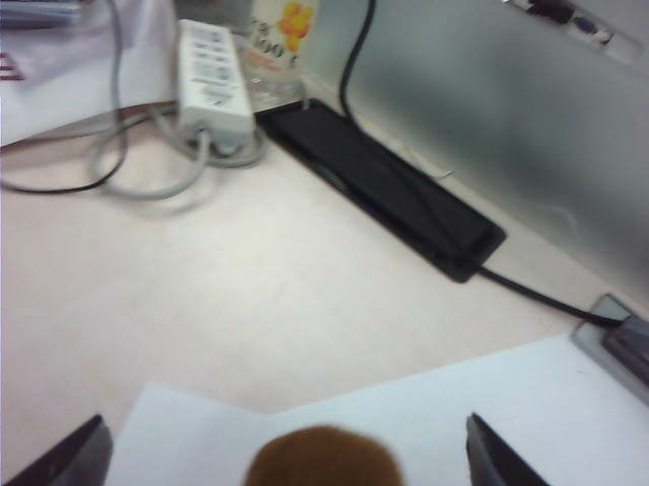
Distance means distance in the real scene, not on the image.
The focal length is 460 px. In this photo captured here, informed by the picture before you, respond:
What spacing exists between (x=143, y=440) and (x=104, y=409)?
0.083 ft

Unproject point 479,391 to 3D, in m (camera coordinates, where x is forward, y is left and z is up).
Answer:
(0.304, -0.098, -0.099)

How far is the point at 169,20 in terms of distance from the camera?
1.425 ft

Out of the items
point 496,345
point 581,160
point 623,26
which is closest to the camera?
point 496,345

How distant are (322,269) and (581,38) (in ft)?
1.34

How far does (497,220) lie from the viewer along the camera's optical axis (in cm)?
46.7

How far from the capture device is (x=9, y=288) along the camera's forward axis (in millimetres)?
257

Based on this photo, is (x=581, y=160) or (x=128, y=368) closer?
(x=128, y=368)

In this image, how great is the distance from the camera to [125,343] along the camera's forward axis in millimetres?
254

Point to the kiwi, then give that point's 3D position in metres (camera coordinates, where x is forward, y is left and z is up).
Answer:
(322, 459), at (0.148, 0.002, -0.070)

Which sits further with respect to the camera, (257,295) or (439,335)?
(439,335)

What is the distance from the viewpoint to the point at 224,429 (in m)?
0.24

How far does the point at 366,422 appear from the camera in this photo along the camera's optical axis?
264 mm

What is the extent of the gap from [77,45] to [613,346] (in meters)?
0.50

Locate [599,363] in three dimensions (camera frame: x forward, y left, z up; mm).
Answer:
(355, -207, -94)

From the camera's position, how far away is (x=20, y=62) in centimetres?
35.4

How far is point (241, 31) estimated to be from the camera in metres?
0.58

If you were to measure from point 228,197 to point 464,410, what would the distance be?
0.754ft
